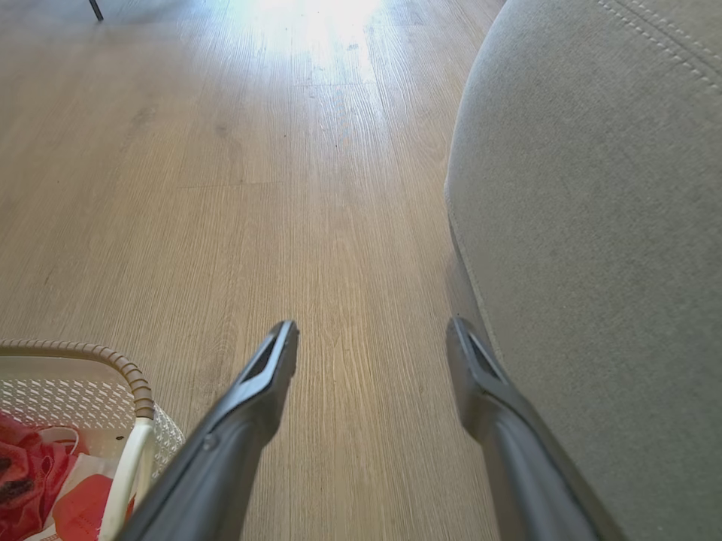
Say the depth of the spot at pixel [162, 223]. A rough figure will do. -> Approx. 557 mm.
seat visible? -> Yep.
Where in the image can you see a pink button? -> No pink button in this image.
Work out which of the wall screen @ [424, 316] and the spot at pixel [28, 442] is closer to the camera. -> No wall screen in view.
